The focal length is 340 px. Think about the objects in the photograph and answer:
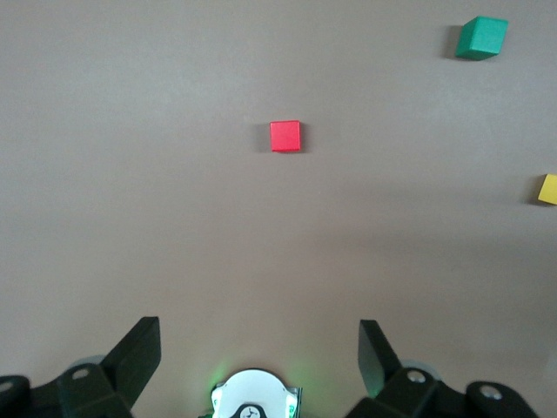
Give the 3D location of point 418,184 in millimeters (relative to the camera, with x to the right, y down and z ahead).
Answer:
(255, -53, 627)

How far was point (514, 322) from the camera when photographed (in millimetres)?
682

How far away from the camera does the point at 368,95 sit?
1.954ft

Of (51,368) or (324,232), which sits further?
(51,368)

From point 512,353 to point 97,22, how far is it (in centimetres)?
102.4

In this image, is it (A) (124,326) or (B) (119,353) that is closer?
(B) (119,353)

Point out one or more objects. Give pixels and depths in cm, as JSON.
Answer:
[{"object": "green cube", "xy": [480, 38], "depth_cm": 53.2}]

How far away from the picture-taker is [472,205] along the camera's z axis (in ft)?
2.074

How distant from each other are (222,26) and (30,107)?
386 millimetres

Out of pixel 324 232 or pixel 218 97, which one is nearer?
pixel 218 97

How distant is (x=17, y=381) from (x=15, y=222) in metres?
0.732

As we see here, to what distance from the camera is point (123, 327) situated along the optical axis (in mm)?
718

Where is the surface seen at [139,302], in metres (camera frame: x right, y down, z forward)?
(-0.296, 0.188, 0.703)

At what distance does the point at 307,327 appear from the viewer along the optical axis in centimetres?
70.1

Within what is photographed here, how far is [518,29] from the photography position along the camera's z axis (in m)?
0.563

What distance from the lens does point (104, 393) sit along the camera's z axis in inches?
3.62

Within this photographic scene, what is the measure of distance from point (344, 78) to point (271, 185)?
229 mm

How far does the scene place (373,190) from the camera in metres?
0.632
